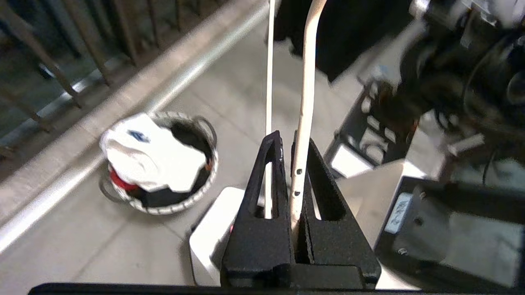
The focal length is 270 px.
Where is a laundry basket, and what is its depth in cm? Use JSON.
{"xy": [172, 209], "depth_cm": 89.9}
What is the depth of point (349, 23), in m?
0.747
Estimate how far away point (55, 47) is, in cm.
74.2
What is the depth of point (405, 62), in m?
1.407
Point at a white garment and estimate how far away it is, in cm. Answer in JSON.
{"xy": [156, 159], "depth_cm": 83.2}
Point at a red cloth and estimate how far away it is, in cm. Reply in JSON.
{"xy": [119, 182], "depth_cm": 87.2}
